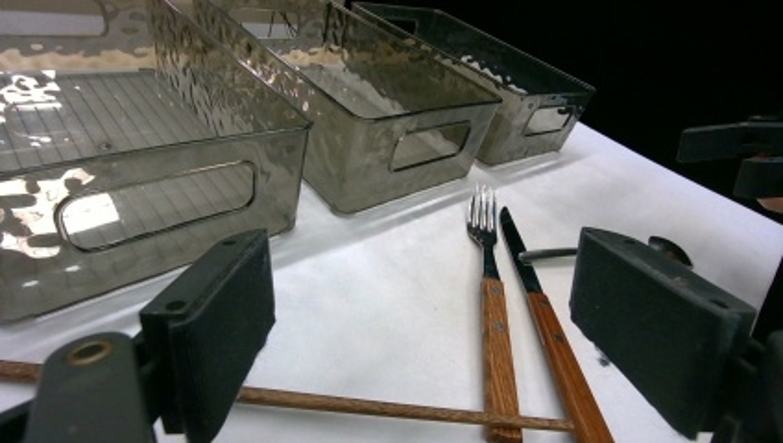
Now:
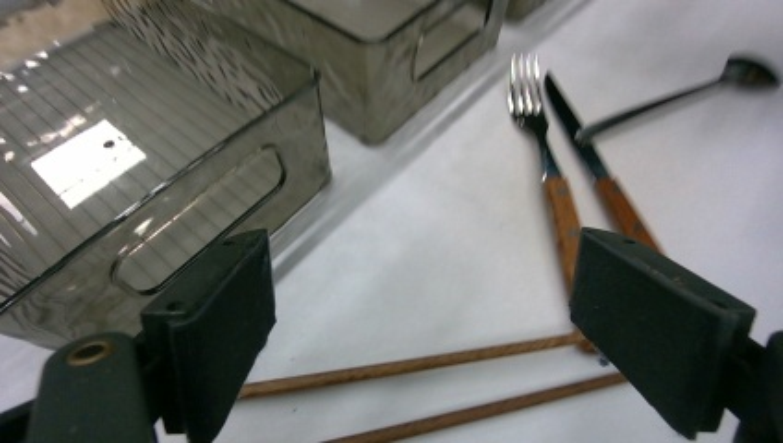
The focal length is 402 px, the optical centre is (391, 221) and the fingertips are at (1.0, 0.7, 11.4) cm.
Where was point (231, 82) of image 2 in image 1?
[235, 130]
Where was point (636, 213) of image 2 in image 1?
[558, 326]
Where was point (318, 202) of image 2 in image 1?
[275, 242]
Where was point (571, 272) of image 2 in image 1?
[490, 359]
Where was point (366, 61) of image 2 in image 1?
[353, 134]
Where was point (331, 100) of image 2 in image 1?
[316, 169]
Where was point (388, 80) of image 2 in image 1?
[368, 157]
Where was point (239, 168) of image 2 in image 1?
[213, 170]
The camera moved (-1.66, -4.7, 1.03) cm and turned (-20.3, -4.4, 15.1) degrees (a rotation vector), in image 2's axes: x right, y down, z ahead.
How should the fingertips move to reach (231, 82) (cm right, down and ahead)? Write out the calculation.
Same point in image 1: (235, 130)
Lens distortion: small
Corrected for the turn = (235, 130) rotated by (20.3, 4.4, -15.1) degrees = (211, 16)
Shift in y = 16 − 82 = -66 px
Pixels from centre = 16 − 221 = -205 px
Depth = (focal length × move down − pixels from centre × move ahead) / shift = (402 × (-4.7) − (-205) × 1.03) / (-66) = (-1889.4 − (-211.15)) / (-66) = -1678.25 / (-66) = 25.4 cm
Right of the camera = (x − centre x) × depth / focal length = (231 − 391) × 25.4 / 402 = -10.1 cm
Down from the camera = (y − centre y) × depth / focal length = (82 − 221) × 25.4 / 402 = -8.8 cm
From the fingertips = (right, down, depth) − fingertips = (-10.1, -8.8, 25.4) − (1.0, 0.7, 11.4) = (-11.1, -9.5, 14.0) cm
Is that point where the fingertips would close? no
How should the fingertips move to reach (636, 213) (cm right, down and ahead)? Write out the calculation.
Same point in image 1: (558, 326)
Lens distortion: small
Corrected for the turn = (558, 326) rotated by (20.3, 4.4, -15.1) degrees = (597, 131)
Shift in y = 131 − 213 = -82 px
Pixels from centre = 131 − 221 = -90 px
Depth = (focal length × move down − pixels from centre × move ahead) / shift = (402 × (-4.7) − (-90) × 1.03) / (-82) = (-1889.4 − (-92.7)) / (-82) = -1796.7 / (-82) = 21.9 cm
Right of the camera = (x − centre x) × depth / focal length = (636 − 391) × 21.9 / 402 = 13.3 cm
Down from the camera = (y − centre y) × depth / focal length = (213 − 221) × 21.9 / 402 = -0.4 cm
From the fingertips = (right, down, depth) − fingertips = (13.3, -0.4, 21.9) − (1.0, 0.7, 11.4) = (12.3, -1.1, 10.5) cm
Is that point where the fingertips would close? no
